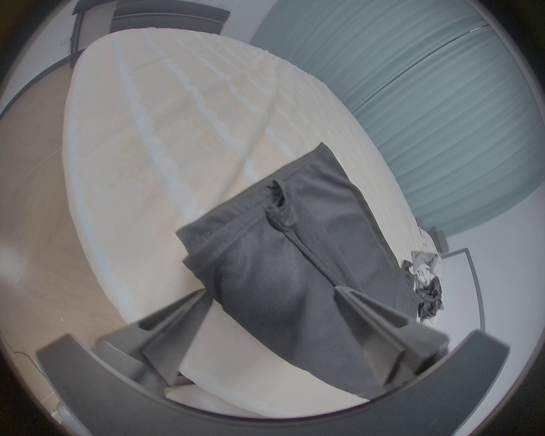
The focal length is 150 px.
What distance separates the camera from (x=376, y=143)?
116.8cm

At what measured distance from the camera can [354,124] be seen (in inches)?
29.04

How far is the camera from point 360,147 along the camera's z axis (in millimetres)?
506

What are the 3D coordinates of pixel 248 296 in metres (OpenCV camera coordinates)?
(-0.017, 0.057, 0.099)

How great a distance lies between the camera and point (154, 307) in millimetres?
70

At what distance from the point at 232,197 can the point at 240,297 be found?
0.262 ft

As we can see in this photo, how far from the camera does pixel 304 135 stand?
0.252 metres

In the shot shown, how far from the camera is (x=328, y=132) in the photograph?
34.2 cm

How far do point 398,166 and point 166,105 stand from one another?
1764 millimetres

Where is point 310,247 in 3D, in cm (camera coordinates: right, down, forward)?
(4.0, 3.1, 14.8)

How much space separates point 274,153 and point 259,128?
44mm

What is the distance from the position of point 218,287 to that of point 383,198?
558mm

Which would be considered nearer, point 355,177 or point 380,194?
point 355,177

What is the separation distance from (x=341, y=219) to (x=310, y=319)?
0.468ft

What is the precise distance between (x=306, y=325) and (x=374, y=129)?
66.37 inches

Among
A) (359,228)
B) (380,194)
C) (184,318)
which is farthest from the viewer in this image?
(380,194)

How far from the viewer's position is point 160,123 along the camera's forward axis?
10.7 cm

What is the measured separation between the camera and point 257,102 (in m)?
0.206

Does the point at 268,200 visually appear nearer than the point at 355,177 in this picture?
Yes

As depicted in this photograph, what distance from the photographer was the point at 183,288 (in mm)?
83

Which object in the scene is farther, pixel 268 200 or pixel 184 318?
pixel 268 200

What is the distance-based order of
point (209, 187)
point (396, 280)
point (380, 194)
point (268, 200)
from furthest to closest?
point (380, 194) → point (396, 280) → point (268, 200) → point (209, 187)

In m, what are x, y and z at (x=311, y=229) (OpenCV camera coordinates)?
(0.044, 0.013, 0.159)
